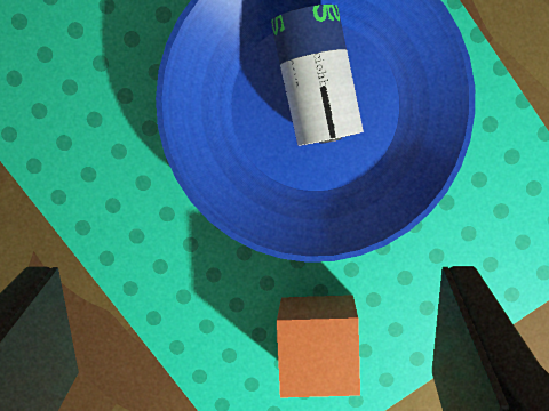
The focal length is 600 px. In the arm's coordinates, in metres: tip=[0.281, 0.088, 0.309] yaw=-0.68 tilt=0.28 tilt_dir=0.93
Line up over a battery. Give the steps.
Battery: at (317, 74)
Spot straight below the gripper: (294, 192)
Error right in the image ~ 0.011 m
Error up in the image ~ 0.058 m
Image right, in the arm's axes = (cos(yaw), sin(yaw)) = (cos(-0.68), sin(-0.68)) = (0.778, -0.629)
Image up, in the arm's axes = (-sin(yaw), cos(yaw)) = (0.629, 0.778)
Move = error right * image right + error up * image up = 0.011 * (0.778, -0.629) + 0.058 * (0.629, 0.778) = (0.045, 0.038) m
Goal = tip + move = (0.281, 0.088) + (0.045, 0.038) = (0.326, 0.126) m
Length of the move = sqrt(0.045**2 + 0.038**2) = 0.059 m
Lined up already (within 0.02 m)? 0.059 >= 0.02, so no
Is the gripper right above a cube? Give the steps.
Cube: at (318, 346)
Spot straight below the gripper: (294, 192)
Error right in the image ~ 0.012 m
Error up in the image ~ -0.072 m
Image right, in the arm's axes = (cos(yaw), sin(yaw)) = (cos(-0.68), sin(-0.68)) = (0.778, -0.629)
Image up, in the arm's axes = (-sin(yaw), cos(yaw)) = (0.629, 0.778)
Move = error right * image right + error up * image up = 0.012 * (0.778, -0.629) + (-0.072) * (0.629, 0.778) = (-0.036, -0.064) m
Goal = tip + move = (0.281, 0.088) + (-0.036, -0.064) = (0.245, 0.024) m
Length of the move = sqrt((-0.036)**2 + (-0.064)**2) = 0.073 m
Lined up (within 0.02 m)? 0.073 >= 0.02, so no
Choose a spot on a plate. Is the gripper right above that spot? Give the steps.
Plate: at (316, 183)
Spot straight below the gripper: (294, 192)
Error right in the image ~ 0.010 m
Error up in the image ~ 0.005 m
Image right, in the arm's axes = (cos(yaw), sin(yaw)) = (cos(-0.68), sin(-0.68)) = (0.778, -0.629)
Image up, in the arm's axes = (-sin(yaw), cos(yaw)) = (0.629, 0.778)
Move = error right * image right + error up * image up = 0.010 * (0.778, -0.629) + 0.005 * (0.629, 0.778) = (0.011, -0.002) m
Goal = tip + move = (0.281, 0.088) + (0.011, -0.002) = (0.292, 0.086) m
Length of the move = sqrt(0.011**2 + (-0.002)**2) = 0.011 m
Lined up (within 0.02 m)? 0.011 < 0.02, so yes
